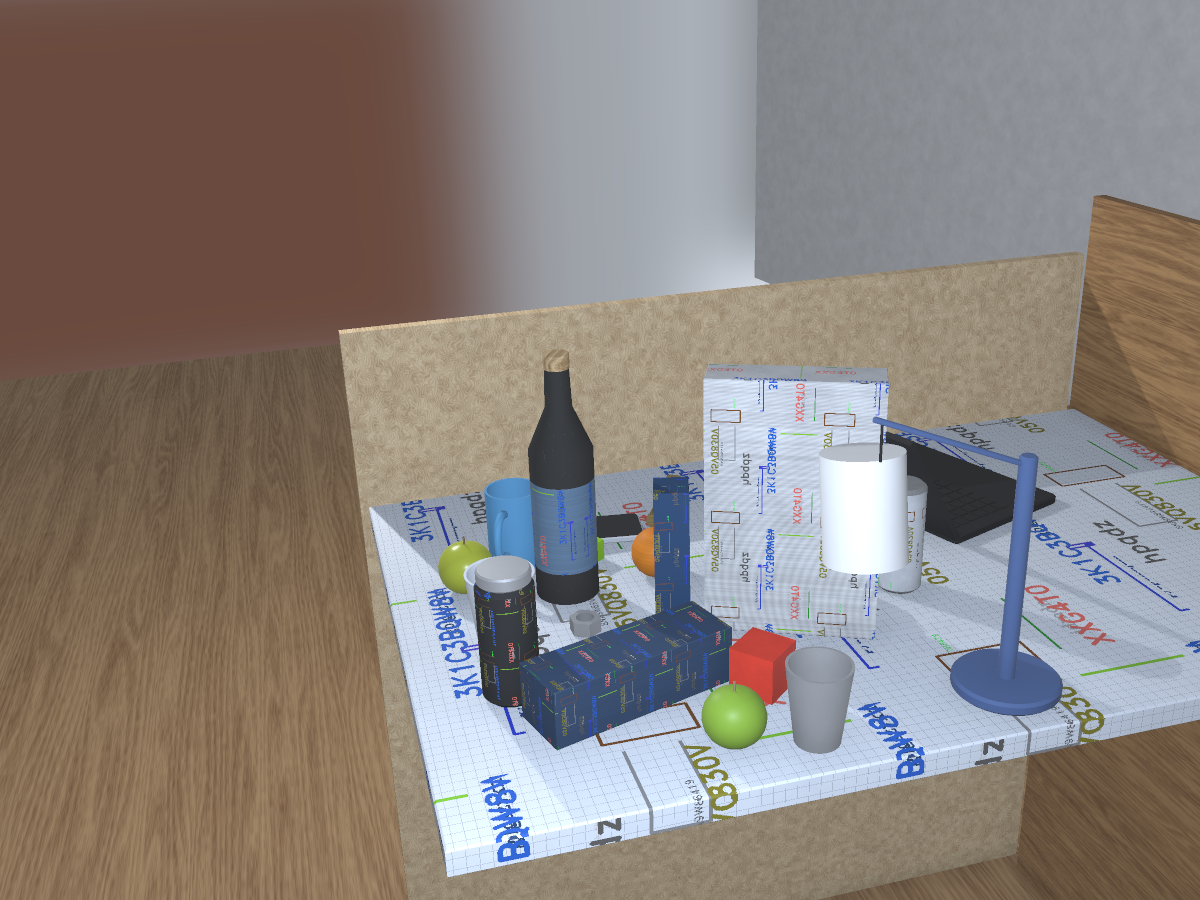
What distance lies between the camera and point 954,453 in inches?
72.36

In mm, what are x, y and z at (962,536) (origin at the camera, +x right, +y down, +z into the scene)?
(462, 110, 1561)

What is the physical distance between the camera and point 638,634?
126.1 centimetres

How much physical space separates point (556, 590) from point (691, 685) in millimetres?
250

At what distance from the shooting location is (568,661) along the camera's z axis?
1218 millimetres

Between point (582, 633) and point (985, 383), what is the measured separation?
935 millimetres

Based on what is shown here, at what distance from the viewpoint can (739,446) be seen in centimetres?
130.1

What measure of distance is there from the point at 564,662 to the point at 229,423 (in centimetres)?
386.9

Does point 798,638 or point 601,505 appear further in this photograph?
point 601,505

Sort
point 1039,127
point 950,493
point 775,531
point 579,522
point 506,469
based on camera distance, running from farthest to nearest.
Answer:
point 1039,127
point 506,469
point 950,493
point 579,522
point 775,531

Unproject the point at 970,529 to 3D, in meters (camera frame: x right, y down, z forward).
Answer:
(0.476, 0.102, 1.574)

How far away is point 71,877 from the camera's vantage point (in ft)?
7.977

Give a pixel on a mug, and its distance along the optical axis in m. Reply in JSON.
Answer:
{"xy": [864, 508], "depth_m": 1.143}

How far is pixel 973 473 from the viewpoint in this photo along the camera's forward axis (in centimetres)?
173.8

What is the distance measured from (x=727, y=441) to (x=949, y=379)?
793 mm

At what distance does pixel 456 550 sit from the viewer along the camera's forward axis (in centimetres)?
146.5

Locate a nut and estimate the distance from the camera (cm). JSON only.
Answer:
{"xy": [585, 623], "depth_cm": 138.0}

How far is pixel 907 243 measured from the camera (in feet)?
17.562
